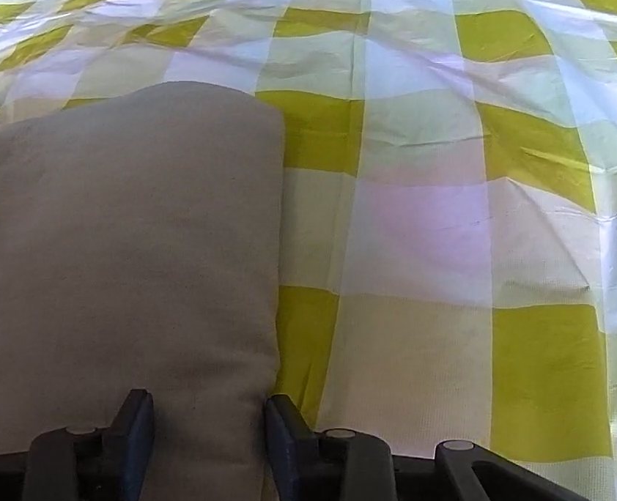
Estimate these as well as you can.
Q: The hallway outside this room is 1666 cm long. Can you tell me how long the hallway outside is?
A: 1666 cm
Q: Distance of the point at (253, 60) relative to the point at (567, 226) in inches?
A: approx. 7.3 inches
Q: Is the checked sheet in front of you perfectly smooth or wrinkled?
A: Slightly wrinkled
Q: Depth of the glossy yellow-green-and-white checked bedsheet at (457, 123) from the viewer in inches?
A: approx. 9.4 inches
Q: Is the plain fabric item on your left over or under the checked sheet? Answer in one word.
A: Over
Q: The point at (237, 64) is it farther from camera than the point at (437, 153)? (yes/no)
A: yes
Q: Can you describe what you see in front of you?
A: I see a plain grey-brown fabric item with a rounded top corner on the left. A shiny sheet with yellow-green and white checks fills the rest of the view. Dark parts of my gripper show along the bottom edge.
